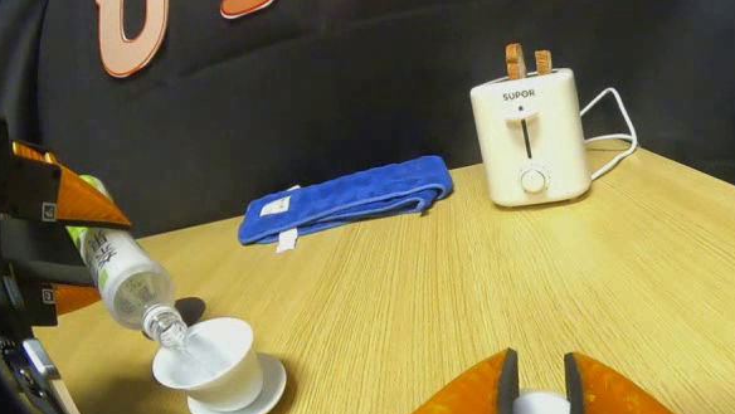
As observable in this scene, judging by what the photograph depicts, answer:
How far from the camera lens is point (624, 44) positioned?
52.7 centimetres

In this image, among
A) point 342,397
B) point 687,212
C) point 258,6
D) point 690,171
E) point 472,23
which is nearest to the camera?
point 342,397

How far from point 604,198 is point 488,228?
0.143 meters

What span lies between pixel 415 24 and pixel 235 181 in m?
0.488

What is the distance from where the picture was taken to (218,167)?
802 millimetres

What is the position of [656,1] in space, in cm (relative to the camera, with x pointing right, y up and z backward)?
(45.3, 40.8, -46.8)

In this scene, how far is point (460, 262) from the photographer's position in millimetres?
372

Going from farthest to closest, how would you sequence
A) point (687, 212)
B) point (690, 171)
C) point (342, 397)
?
1. point (690, 171)
2. point (687, 212)
3. point (342, 397)

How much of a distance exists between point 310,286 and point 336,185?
327mm

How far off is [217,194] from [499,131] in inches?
24.88

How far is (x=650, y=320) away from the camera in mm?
189

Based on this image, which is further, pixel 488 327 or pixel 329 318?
pixel 329 318

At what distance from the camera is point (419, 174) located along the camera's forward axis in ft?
2.138

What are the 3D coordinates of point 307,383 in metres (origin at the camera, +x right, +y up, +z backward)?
(-0.052, -0.133, -0.254)

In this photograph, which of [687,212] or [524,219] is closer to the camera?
[687,212]

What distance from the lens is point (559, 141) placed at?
40.2 cm

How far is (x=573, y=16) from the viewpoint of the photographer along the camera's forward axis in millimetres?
531

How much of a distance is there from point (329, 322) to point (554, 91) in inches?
13.73

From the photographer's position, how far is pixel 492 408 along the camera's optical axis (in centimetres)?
10.3

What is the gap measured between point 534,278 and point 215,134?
688 mm

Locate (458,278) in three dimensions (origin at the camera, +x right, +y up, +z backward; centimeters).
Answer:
(7.7, -7.1, -34.0)

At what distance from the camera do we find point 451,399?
0.112m

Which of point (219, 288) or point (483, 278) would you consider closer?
point (483, 278)
